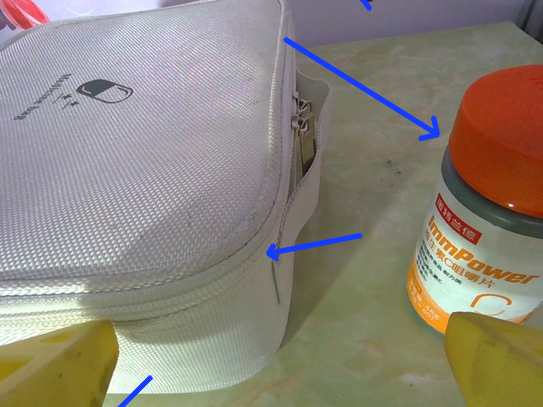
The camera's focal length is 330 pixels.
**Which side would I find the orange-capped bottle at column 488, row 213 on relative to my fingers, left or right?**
Right, judging by the image.

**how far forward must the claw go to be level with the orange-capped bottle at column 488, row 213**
I'd say 2 cm.

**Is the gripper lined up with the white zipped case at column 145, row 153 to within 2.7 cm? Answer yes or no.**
no

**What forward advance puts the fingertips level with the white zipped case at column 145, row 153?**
That'd be 5 cm.

